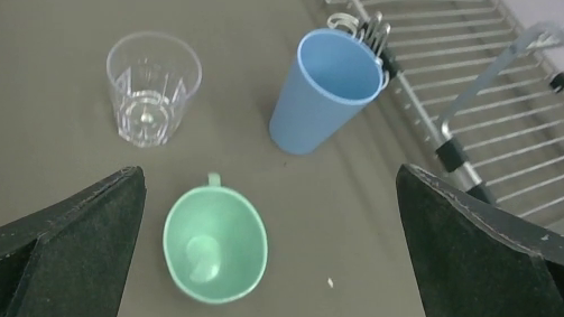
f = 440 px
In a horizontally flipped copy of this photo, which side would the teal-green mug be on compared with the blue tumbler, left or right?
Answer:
right
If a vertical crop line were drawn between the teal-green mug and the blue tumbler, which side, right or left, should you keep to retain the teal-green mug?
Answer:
left
